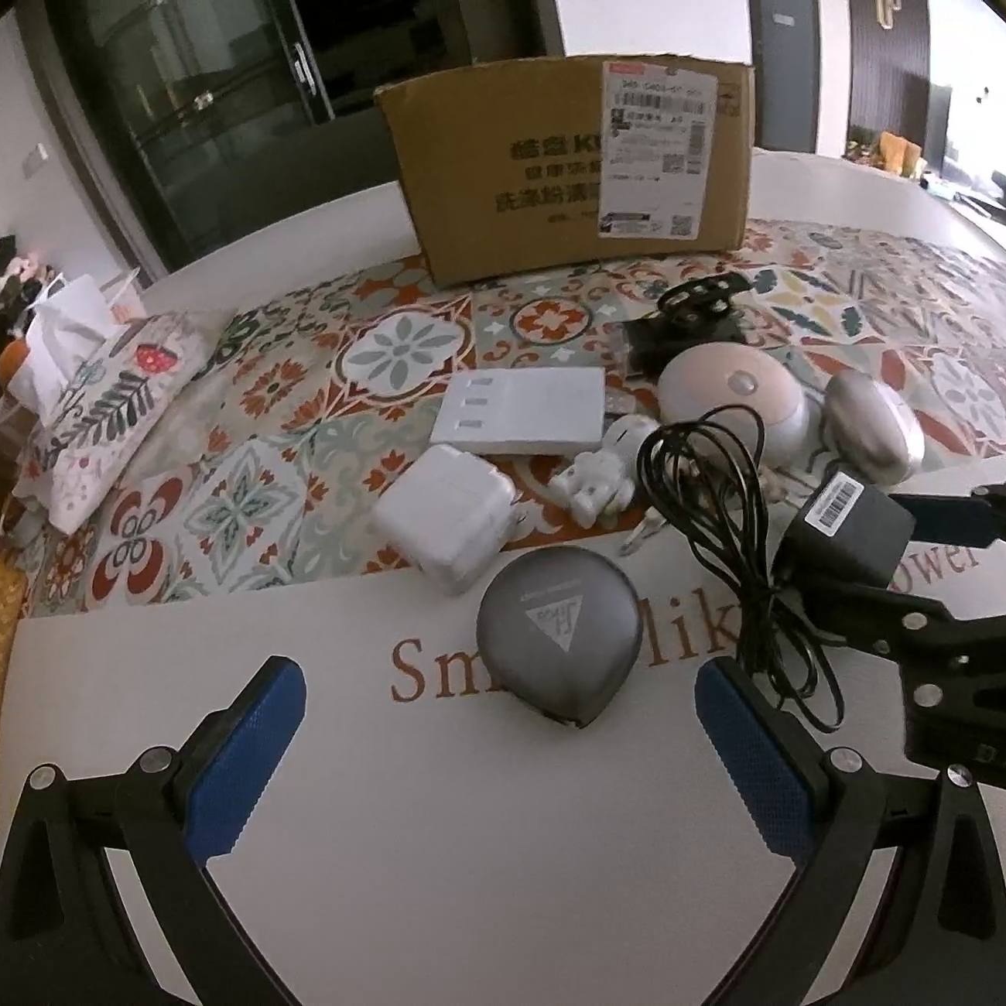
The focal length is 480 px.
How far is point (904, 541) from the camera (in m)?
0.118
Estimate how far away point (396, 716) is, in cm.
16.2
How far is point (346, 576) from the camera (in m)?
0.197
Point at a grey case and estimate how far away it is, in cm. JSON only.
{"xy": [558, 629], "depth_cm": 14.1}
